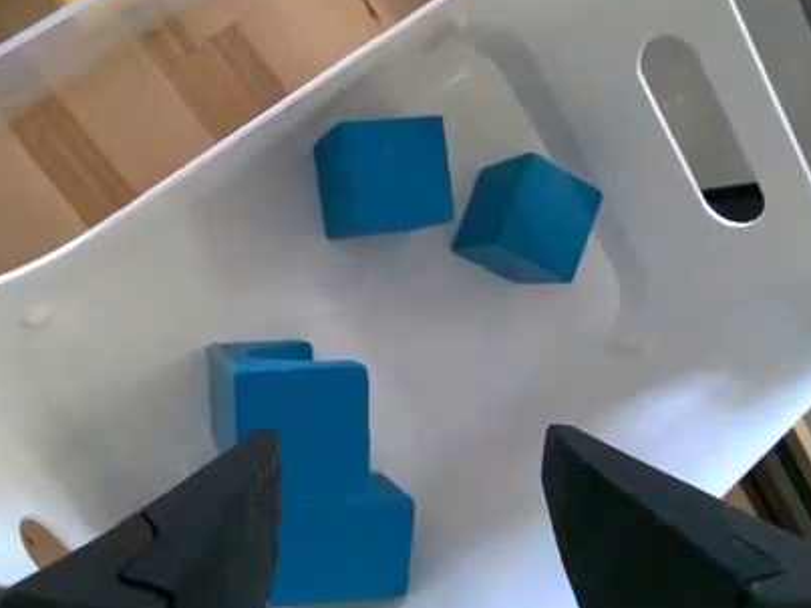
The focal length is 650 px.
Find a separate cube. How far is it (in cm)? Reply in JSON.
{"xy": [532, 208], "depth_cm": 19.1}
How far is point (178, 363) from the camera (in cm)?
19.5
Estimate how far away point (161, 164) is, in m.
0.189
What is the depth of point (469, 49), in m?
0.209
